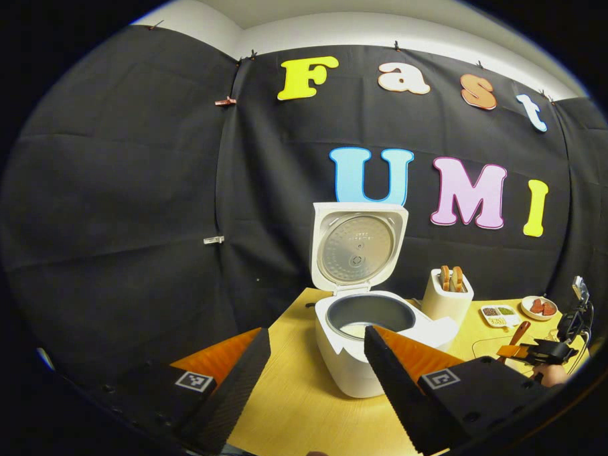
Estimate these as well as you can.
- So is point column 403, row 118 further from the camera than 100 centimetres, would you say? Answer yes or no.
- no
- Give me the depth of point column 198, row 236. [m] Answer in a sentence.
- The estimated depth of point column 198, row 236 from the camera is 0.804 metres.
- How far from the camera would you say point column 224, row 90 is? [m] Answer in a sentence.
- The camera sees point column 224, row 90 at a depth of 0.806 metres.
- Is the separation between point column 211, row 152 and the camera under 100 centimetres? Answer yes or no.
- yes
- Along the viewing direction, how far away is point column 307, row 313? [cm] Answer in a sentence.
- From the lens, point column 307, row 313 is about 67.5 centimetres away.
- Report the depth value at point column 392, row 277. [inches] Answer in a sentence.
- Point column 392, row 277 lies at roughly 31.1 inches from the camera.
